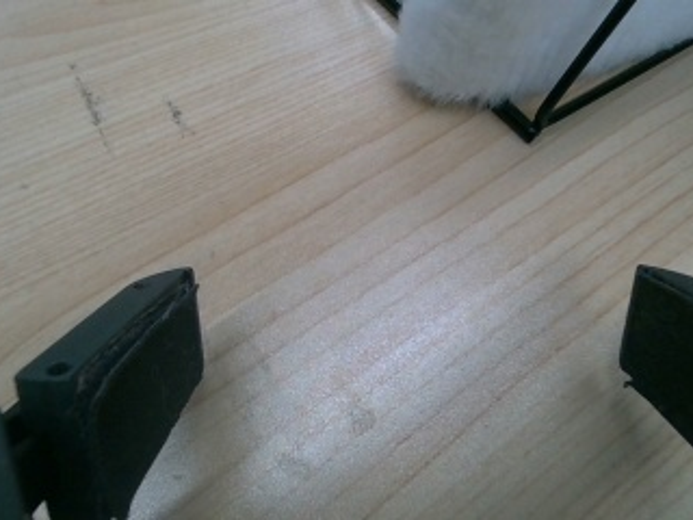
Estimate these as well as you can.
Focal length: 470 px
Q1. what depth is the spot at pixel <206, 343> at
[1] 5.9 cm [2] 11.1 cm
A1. [2] 11.1 cm

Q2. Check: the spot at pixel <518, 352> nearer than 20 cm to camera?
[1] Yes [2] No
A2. [1] Yes

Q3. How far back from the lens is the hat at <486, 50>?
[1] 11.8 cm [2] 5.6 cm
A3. [1] 11.8 cm

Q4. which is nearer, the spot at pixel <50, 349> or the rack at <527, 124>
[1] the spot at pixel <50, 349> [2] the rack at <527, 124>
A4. [1] the spot at pixel <50, 349>

